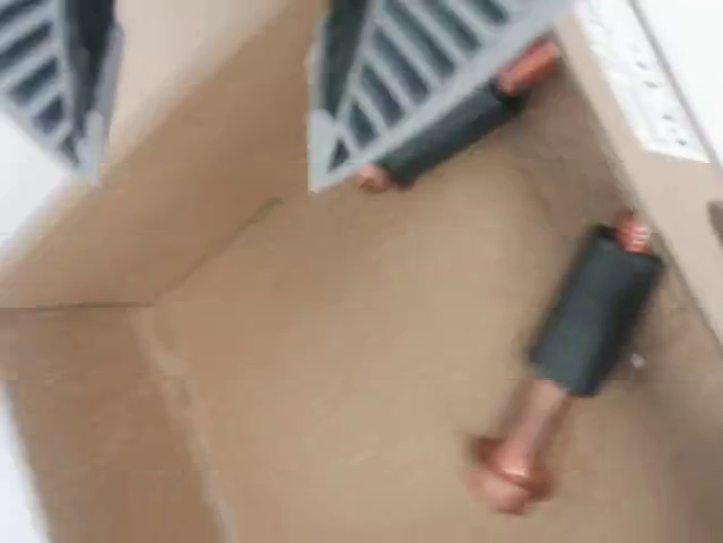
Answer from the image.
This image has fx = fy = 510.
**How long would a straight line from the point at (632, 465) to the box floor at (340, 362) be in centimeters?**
approximately 9.7 centimeters

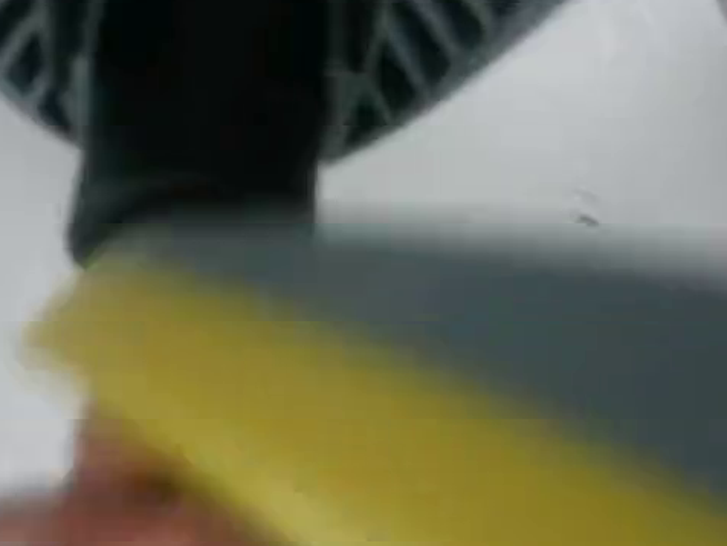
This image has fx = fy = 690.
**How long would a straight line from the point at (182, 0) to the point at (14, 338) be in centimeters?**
approximately 21.8 centimeters

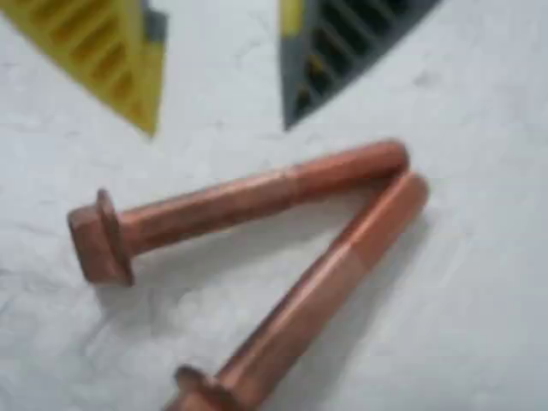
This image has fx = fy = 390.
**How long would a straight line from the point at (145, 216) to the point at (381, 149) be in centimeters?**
approximately 10.1 centimeters

